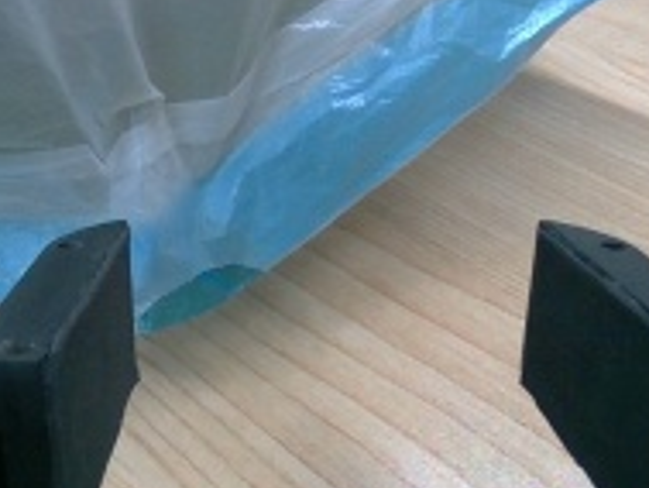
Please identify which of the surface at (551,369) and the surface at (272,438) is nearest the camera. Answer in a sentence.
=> The nearer one is the surface at (551,369).
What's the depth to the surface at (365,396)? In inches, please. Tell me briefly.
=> Maybe 7 in.
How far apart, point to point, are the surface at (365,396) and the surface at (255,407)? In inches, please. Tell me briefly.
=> Best guess: 1 in.
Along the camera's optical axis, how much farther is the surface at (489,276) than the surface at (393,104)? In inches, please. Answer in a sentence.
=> The gap is 2 in.
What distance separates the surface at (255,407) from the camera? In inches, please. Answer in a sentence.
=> Its depth is about 7 in.
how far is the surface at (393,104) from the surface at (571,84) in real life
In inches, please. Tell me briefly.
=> About 4 in.
